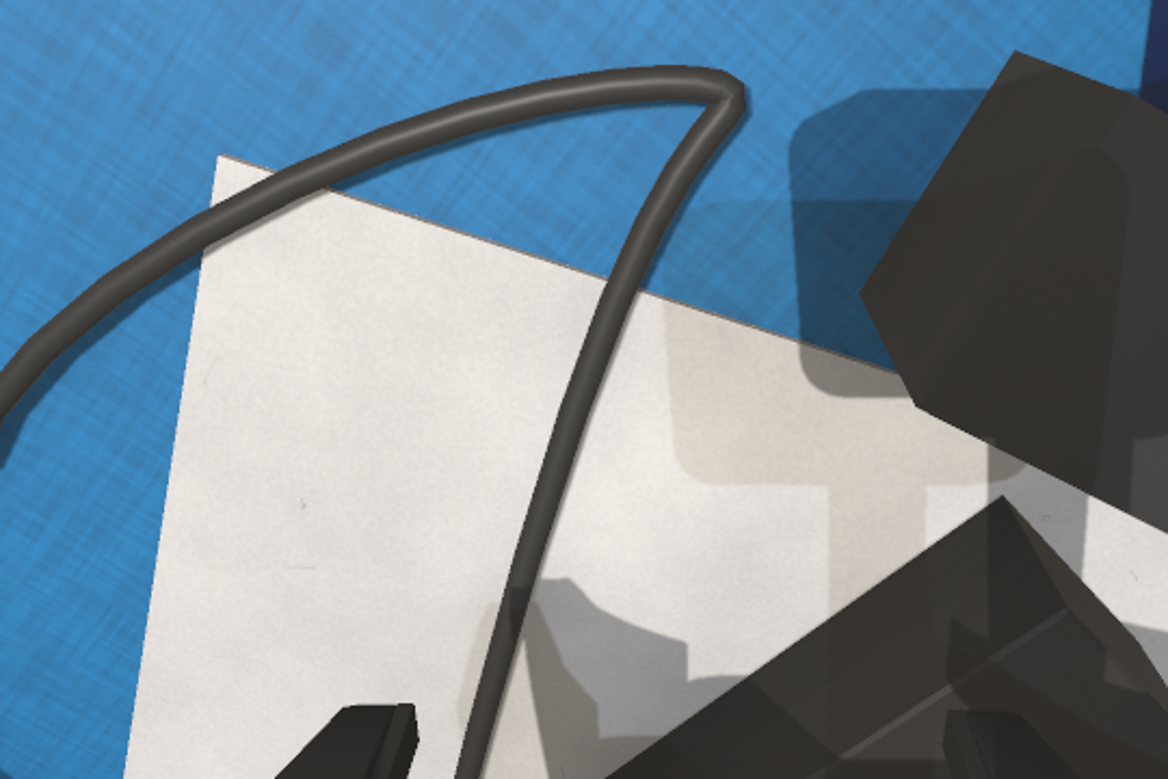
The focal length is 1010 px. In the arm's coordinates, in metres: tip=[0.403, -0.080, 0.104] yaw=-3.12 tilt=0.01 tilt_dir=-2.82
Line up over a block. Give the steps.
Block: at (1115, 297)
Spot straight below the gripper: (678, 506)
Error right in the picture ~ 0.046 m
Error up in the picture ~ 0.048 m
Picture right, in the arm's axes = (cos(yaw), sin(yaw)) = (cos(-3.12), sin(-3.12)) = (-1.000, -0.022)
Picture up, in the arm's axes = (-sin(yaw), cos(yaw)) = (0.022, -1.000)
Move = error right * picture right + error up * picture up = 0.046 * (-1.000, -0.022) + 0.048 * (0.022, -1.000) = (-0.045, -0.049) m
Target = tip + move = (0.403, -0.080) + (-0.045, -0.049) = (0.358, -0.129) m
Distance to move = sqrt((-0.045)**2 + (-0.049)**2) = 0.067 m
Already lined up (within 0.02 m)? 0.067 >= 0.02, so no
